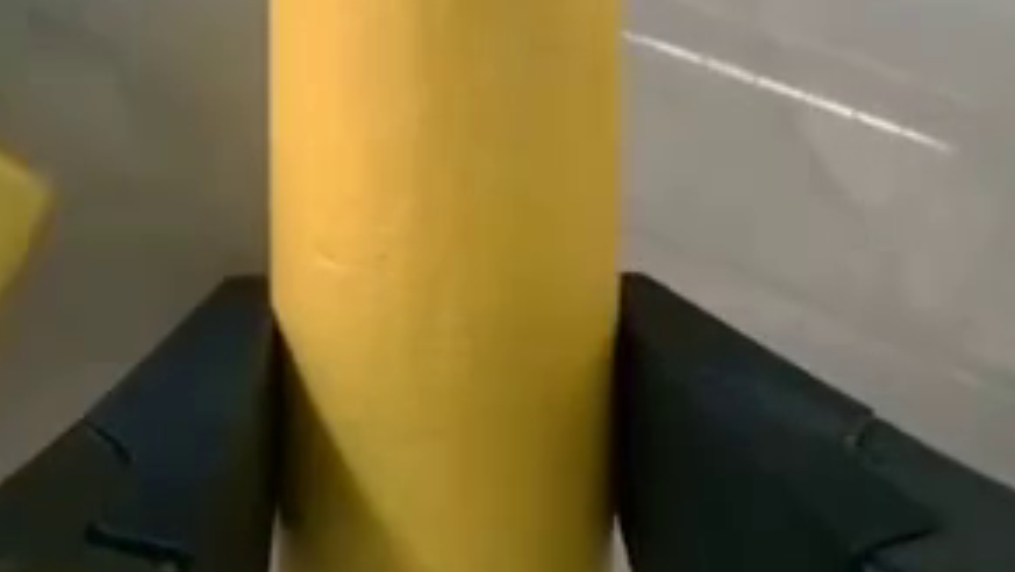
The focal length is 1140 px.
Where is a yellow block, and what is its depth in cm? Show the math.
Location: (444, 36)
Opposite edges: (280, 322), (612, 322)
Size in the image = 612 - 280 = 332 px
Physical size: about 2.7 cm
Depth = focal length * physical size / size in the image = 1140 * 2.7 / 332 = 9.3 cm
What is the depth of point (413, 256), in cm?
8.6
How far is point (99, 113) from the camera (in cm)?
11.4
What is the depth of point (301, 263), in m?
0.091
